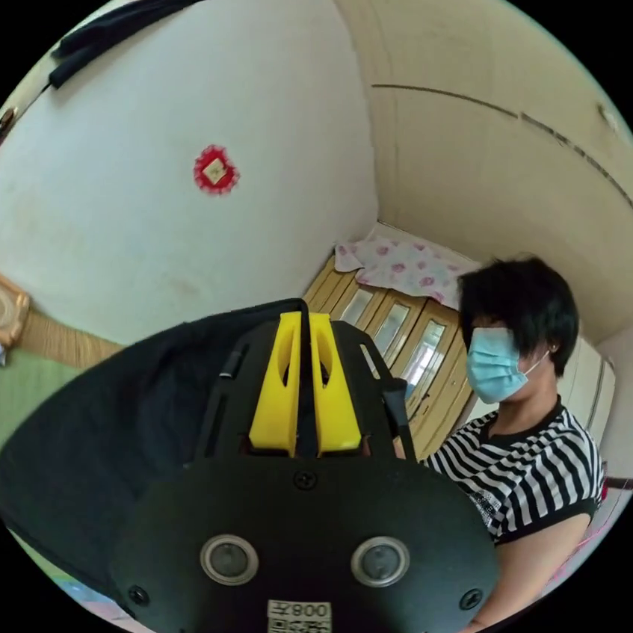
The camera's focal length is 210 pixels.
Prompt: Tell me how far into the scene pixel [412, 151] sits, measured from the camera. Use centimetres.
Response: About 131.8 cm from the camera.

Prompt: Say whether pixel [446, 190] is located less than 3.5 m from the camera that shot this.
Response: yes

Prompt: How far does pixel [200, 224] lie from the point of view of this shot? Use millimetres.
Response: I'd estimate 820 mm.

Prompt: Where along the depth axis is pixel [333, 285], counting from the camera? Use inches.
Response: Its depth is about 73.5 in.

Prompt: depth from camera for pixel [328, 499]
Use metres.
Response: About 0.041 m from the camera.

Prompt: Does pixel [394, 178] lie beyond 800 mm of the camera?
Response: yes

